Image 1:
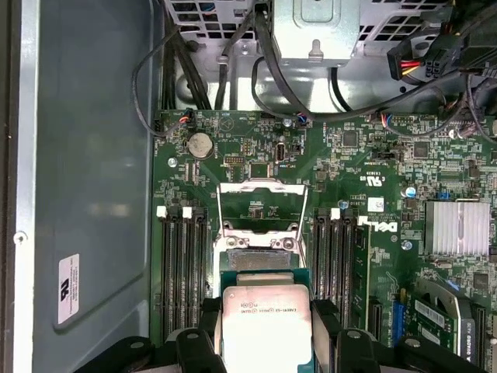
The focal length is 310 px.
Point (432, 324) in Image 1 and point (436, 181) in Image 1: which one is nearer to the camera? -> point (432, 324) in Image 1
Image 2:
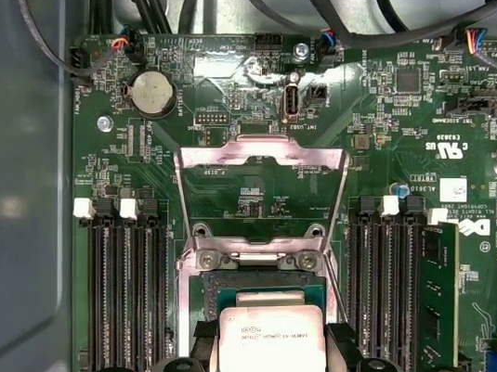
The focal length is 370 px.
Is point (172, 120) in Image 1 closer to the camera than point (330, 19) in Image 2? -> No
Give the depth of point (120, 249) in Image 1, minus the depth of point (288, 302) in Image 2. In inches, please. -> 2.3
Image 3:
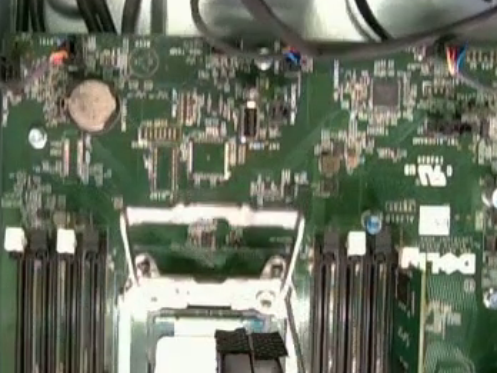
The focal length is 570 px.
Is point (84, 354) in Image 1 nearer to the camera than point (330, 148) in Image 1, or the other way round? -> point (84, 354) in Image 1
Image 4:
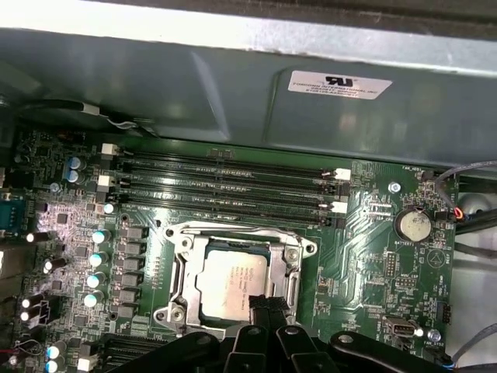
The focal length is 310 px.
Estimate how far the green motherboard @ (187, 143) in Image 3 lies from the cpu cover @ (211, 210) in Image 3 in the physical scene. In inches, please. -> 1.2
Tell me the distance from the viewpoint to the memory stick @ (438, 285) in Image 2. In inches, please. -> 6.1
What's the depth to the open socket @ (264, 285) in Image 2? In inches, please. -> 6.0
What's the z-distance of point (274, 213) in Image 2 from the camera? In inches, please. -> 7.0
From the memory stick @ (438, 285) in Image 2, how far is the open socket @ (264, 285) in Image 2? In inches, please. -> 2.9
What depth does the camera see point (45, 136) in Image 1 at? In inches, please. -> 4.9
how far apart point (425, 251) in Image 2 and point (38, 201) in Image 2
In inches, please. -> 6.8
